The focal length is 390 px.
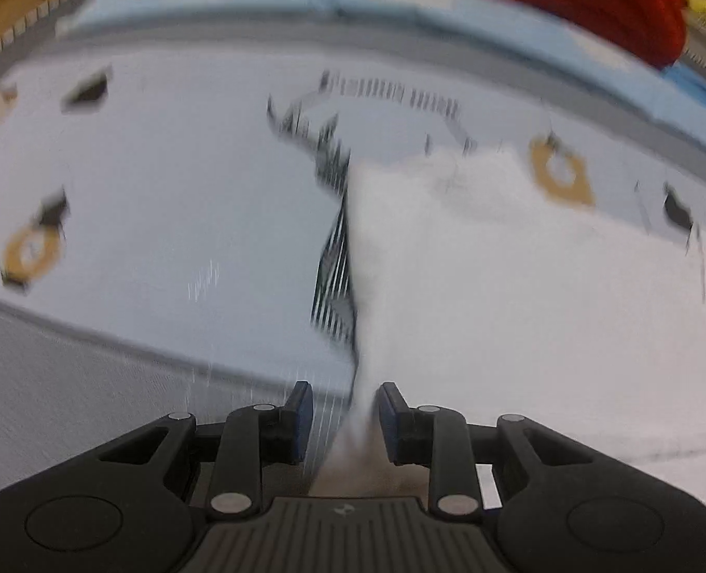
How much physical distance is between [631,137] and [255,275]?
1.382 feet

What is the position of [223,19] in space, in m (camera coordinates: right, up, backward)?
(-0.146, 0.309, -0.349)

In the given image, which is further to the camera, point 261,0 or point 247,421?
point 261,0

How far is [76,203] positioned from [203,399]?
0.172m

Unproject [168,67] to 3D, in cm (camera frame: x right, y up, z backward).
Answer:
(-17.4, 21.1, -29.5)

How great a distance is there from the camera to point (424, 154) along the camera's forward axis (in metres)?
0.260

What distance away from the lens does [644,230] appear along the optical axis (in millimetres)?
259

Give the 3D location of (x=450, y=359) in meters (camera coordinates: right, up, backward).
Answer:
(0.050, -0.037, -0.192)

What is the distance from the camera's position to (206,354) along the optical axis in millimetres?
181

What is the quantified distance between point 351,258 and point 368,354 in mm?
55

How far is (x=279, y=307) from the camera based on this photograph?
0.197 meters

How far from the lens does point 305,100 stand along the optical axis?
0.910 feet

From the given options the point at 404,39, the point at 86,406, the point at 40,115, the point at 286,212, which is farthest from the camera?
the point at 404,39

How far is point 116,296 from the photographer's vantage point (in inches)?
7.44

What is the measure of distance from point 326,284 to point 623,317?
200 millimetres

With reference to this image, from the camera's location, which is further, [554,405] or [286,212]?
[286,212]

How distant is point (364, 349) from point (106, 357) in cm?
13.7

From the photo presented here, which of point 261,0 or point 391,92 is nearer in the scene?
point 391,92

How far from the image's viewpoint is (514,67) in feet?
1.158

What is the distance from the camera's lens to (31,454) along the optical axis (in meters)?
0.141

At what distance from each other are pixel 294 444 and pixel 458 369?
11.5 cm

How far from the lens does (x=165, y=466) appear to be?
0.067 m

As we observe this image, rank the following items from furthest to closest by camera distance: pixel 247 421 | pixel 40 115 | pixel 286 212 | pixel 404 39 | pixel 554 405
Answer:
pixel 404 39 → pixel 40 115 → pixel 286 212 → pixel 554 405 → pixel 247 421
